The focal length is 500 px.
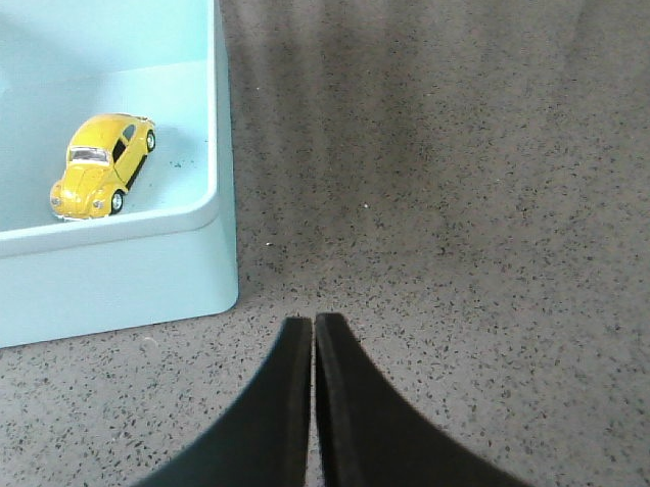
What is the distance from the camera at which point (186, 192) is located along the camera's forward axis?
15.03 inches

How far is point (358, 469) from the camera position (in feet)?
0.207

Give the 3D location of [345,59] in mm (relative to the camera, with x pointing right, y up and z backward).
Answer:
(21, 181, -488)

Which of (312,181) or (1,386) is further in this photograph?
(312,181)

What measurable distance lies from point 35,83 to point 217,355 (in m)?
0.372

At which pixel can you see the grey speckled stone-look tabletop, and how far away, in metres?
(458,202), 0.359 metres

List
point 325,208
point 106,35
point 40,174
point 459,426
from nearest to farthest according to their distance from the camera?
point 459,426
point 325,208
point 40,174
point 106,35

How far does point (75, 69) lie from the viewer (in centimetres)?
48.9

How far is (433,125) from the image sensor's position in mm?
416

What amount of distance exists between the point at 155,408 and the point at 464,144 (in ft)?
0.950

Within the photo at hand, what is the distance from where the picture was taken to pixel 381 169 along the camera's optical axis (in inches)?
15.19

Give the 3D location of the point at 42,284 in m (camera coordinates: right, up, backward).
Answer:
(-0.143, -0.021, -0.258)

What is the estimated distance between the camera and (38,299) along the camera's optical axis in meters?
0.269

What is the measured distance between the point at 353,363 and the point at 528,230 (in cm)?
28.3

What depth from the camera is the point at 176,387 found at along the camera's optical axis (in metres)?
0.285

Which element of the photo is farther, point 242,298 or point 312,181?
point 312,181

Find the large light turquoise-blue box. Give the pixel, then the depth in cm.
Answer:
(122, 279), 26.4 cm

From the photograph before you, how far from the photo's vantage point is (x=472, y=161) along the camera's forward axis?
384 millimetres

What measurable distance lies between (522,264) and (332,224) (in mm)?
128
